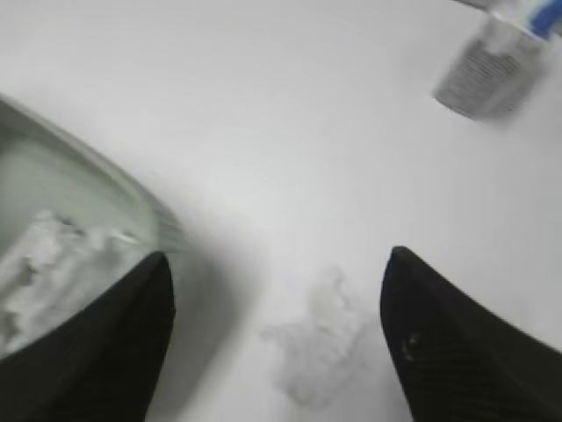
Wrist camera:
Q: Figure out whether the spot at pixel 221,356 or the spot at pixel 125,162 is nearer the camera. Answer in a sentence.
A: Of the spot at pixel 125,162 and the spot at pixel 221,356, the camera is closer to the spot at pixel 221,356.
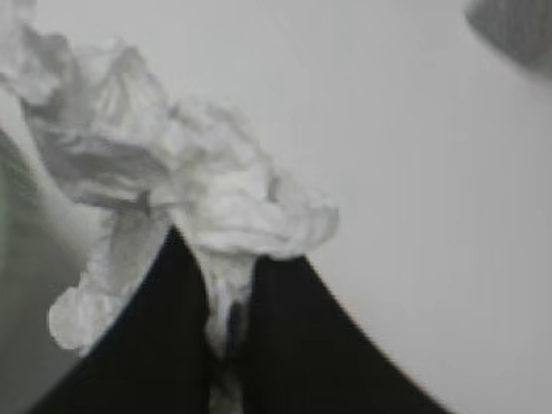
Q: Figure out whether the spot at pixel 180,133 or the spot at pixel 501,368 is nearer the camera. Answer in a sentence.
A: Of the spot at pixel 501,368 and the spot at pixel 180,133, the camera is closer to the spot at pixel 180,133.
